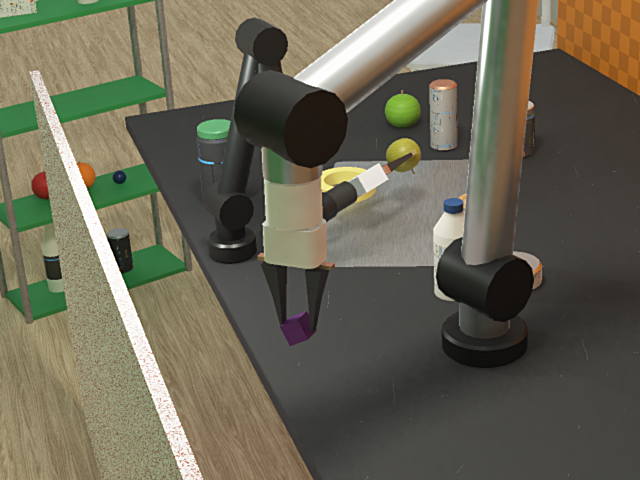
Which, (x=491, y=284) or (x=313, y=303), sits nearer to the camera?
(x=313, y=303)

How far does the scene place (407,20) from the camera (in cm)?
155.6

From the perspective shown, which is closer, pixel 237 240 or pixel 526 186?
pixel 237 240

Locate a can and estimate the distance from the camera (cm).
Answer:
(443, 115), 251.2 cm

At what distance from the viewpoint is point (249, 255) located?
2163 mm

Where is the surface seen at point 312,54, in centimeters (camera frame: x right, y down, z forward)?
(-3.3, -80.7, 563.8)

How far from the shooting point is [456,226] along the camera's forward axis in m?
1.957

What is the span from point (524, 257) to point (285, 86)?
26.97 inches

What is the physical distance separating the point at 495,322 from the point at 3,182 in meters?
1.940

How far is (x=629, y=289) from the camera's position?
2.005 meters

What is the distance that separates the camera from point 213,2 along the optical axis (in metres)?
6.487

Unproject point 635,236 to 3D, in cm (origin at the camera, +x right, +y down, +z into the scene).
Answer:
(52.8, -0.6, 216.8)

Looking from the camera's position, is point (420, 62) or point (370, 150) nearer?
point (370, 150)

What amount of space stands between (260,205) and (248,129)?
0.839m

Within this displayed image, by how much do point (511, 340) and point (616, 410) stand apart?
7.23 inches

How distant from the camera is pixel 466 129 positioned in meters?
2.650

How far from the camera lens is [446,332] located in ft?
6.064

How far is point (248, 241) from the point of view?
7.075 feet
